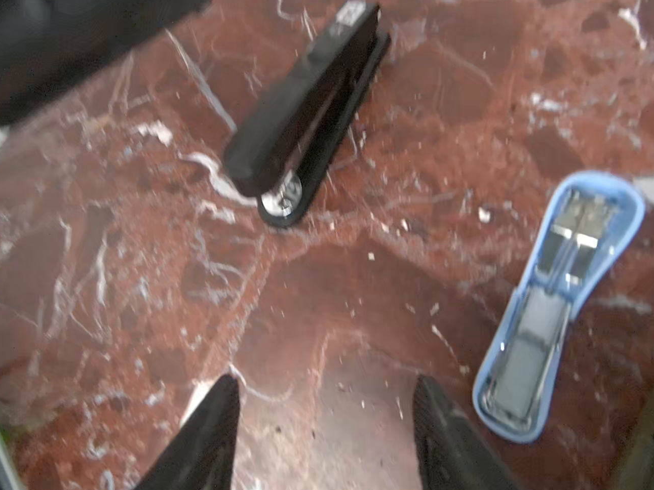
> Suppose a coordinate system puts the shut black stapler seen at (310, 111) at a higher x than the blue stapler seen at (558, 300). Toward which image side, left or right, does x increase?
left
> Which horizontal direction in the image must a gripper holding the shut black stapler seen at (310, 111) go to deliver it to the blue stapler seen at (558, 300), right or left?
right
